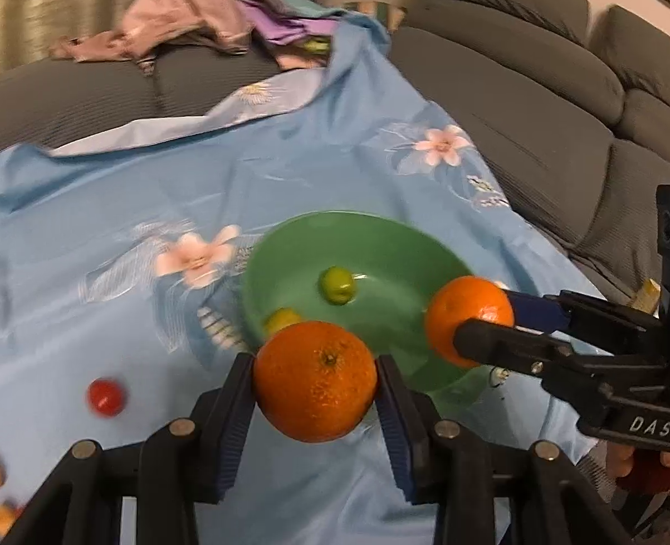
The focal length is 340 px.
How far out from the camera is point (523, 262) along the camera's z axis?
446mm

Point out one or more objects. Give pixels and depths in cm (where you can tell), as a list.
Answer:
- yellow fruit (283,320)
- blue flowered cloth (96,259): 30.9 cm
- red tomato (104,396): 19.9 cm
- green fruit (337,285): 32.9 cm
- green bowl (375,253): 35.6 cm

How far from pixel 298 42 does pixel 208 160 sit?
338mm

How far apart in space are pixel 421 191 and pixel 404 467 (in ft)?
1.919

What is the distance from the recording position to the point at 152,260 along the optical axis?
29.8 cm

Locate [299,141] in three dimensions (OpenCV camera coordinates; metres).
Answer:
(-0.065, -0.246, 0.605)

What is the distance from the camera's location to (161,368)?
25.2 cm

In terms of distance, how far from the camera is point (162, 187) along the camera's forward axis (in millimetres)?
427

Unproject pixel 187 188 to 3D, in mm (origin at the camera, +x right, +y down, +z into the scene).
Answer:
(-205, -118, 437)

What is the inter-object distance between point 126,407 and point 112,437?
2.8 centimetres

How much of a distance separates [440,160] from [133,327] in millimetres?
612

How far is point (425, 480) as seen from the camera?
0.211 feet

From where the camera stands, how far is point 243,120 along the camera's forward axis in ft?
1.876

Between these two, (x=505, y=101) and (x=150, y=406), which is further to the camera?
(x=505, y=101)

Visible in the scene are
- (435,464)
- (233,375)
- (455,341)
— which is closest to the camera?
(435,464)

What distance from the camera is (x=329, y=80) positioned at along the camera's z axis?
0.600 meters

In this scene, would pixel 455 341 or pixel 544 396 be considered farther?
pixel 544 396

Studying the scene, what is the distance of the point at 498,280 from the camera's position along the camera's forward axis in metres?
0.452
